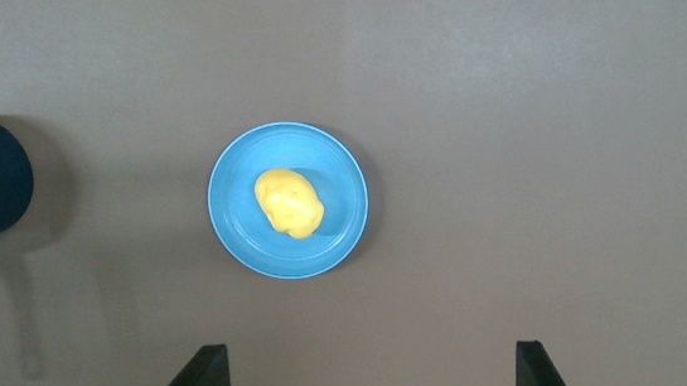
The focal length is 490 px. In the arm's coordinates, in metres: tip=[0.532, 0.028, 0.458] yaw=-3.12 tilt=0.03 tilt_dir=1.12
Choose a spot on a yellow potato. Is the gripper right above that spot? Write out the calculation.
Yellow potato: pixel (289, 199)
Spot straight below the gripper: (398, 168)
Offset right in the picture ≈ -0.127 m
Offset up in the picture ≈ -0.028 m
Picture right, in the arm's axes = (cos(yaw), sin(yaw)) = (cos(-3.12), sin(-3.12)) = (-1.000, -0.022)
Picture up, in the arm's axes = (-sin(yaw), cos(yaw)) = (0.022, -1.000)
Move = offset right × picture right + offset up × picture up = -0.127 × (-1.000, -0.022) + (-0.028) × (0.022, -1.000) = (0.126, 0.031) m
New position = tip + move = (0.532, 0.028) + (0.126, 0.031) = (0.658, 0.059) m
Length of the move = √(0.126² + 0.031²) = 0.130 m
Lined up (within 0.02 m)? 0.130 ≥ 0.02, so no
